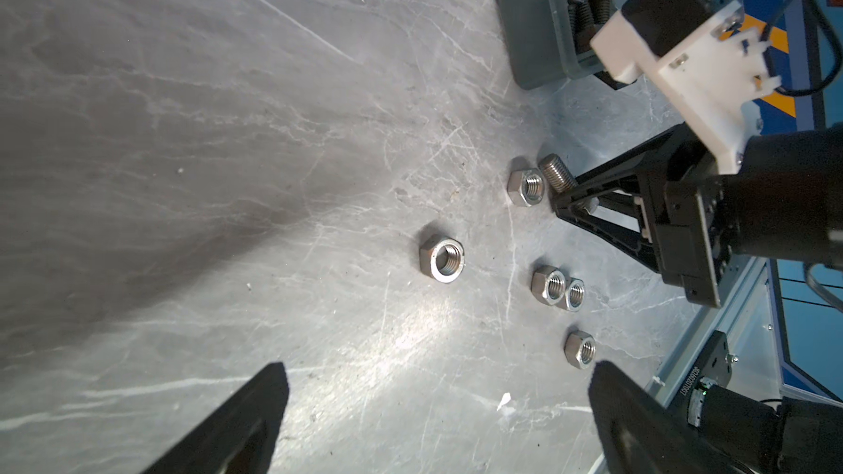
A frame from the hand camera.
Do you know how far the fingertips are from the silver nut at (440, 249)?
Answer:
about 0.092 metres
